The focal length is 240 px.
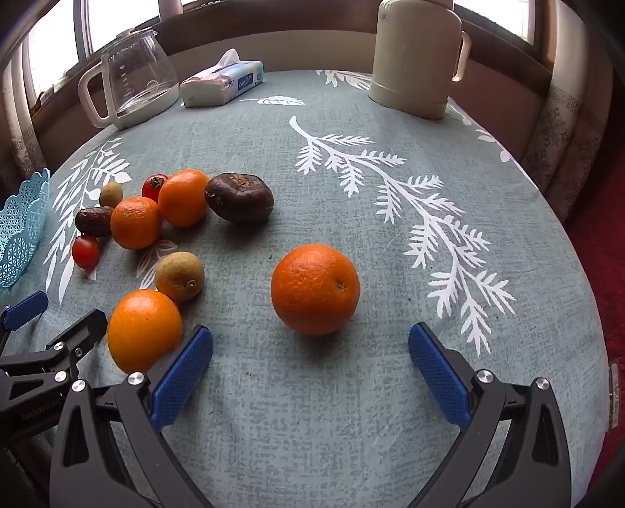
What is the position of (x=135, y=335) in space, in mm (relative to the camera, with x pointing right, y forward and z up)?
(-75, 79, -33)

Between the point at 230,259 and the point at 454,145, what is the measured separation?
263 millimetres

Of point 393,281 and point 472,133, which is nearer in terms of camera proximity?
point 393,281

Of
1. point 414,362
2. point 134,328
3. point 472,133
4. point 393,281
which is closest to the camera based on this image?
point 134,328

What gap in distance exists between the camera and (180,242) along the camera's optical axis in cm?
14.5

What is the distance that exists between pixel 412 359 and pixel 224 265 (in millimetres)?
113

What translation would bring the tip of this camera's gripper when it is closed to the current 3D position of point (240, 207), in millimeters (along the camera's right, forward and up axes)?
(-41, 2, 65)

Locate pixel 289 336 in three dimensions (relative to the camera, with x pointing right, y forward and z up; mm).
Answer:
(-10, 111, -37)

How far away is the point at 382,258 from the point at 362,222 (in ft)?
0.095

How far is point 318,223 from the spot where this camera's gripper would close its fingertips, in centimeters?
6.2

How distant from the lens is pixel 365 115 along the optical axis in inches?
9.63

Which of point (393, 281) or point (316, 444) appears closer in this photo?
point (316, 444)

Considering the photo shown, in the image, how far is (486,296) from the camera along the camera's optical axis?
0.117 metres

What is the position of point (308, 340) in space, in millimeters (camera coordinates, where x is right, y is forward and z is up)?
(-1, 109, -39)

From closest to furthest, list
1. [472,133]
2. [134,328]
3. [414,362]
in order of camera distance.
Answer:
[134,328] → [414,362] → [472,133]

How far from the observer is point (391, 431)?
81 millimetres

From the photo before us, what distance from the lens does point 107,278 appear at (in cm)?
12.8

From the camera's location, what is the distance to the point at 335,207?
15.7 cm

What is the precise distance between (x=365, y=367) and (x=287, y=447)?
0.169ft

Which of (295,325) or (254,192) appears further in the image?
(254,192)

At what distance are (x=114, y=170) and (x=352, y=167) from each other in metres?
0.282

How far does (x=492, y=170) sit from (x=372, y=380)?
24.8 centimetres

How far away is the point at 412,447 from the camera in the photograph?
0.076 meters

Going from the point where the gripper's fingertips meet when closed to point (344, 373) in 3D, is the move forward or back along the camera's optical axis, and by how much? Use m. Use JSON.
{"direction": "back", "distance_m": 0.030}

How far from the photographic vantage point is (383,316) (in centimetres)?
11.5

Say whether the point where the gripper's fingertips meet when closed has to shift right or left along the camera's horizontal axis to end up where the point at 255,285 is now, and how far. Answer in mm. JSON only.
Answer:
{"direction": "left", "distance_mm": 30}

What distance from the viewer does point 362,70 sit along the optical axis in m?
0.440
